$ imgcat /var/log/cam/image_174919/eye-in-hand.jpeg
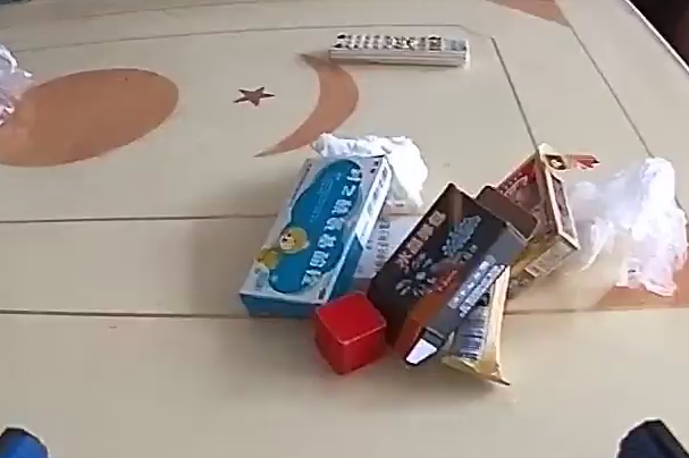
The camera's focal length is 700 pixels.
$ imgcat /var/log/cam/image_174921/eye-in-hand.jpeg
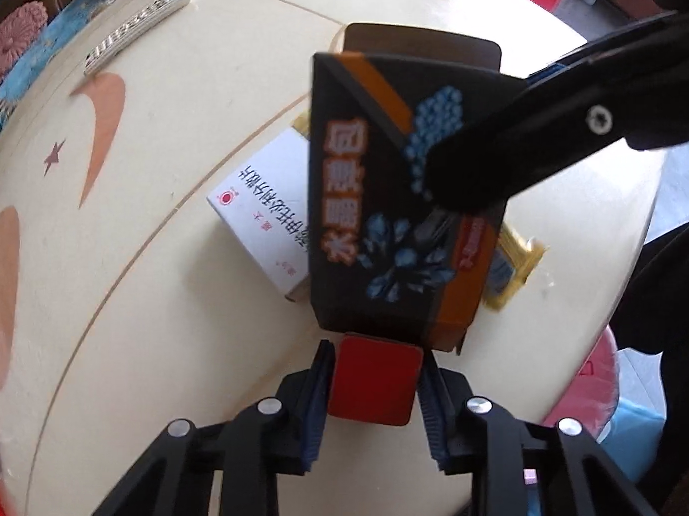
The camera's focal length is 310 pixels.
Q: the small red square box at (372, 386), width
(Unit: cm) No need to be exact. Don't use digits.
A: three centimetres
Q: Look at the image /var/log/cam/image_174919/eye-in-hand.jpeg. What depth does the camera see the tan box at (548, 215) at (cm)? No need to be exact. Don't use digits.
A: forty centimetres
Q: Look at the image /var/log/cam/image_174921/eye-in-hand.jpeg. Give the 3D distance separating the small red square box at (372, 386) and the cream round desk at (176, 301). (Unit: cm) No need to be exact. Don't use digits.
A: eleven centimetres
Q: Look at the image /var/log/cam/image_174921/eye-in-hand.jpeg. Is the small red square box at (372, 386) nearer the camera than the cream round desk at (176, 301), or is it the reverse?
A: the small red square box
